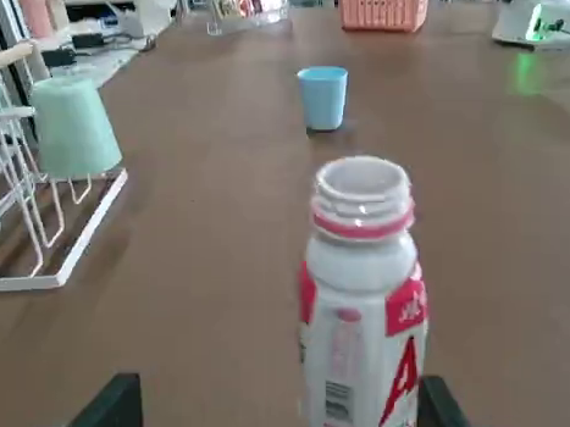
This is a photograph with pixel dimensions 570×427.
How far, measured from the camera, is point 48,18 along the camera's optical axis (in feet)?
5.268

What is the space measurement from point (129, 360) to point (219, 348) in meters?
0.069

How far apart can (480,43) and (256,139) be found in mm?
772

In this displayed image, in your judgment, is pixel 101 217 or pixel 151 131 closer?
pixel 101 217

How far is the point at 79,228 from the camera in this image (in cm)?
54.2

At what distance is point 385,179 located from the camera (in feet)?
0.618

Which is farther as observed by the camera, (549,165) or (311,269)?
(549,165)

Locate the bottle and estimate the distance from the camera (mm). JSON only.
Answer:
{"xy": [360, 332], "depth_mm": 191}

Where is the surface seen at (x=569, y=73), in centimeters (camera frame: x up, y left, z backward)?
(28.1, -57.1, -92.6)

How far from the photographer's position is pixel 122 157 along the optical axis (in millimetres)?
706

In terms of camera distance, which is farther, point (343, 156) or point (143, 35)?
point (143, 35)

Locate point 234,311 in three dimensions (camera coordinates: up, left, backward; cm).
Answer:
(-8.5, 4.3, -40.9)

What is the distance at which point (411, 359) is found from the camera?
0.693ft

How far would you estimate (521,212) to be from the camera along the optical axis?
0.510 metres

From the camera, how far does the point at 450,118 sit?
756mm

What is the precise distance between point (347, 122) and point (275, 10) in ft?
3.014

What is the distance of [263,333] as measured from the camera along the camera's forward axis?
0.384 metres

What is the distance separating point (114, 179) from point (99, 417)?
1.827ft
